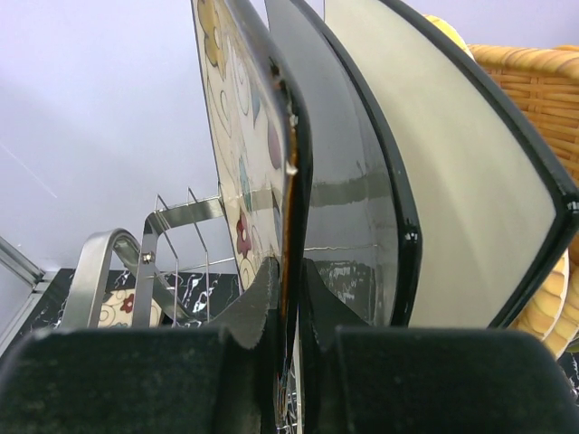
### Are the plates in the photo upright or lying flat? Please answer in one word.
Upright

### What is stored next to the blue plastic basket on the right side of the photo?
The basket on the right is not blue plastic but tan and woven, and plates stand next to it.

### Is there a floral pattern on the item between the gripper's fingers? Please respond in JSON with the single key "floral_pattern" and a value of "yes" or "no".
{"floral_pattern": "yes"}

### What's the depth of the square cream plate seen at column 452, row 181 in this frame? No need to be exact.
5 inches

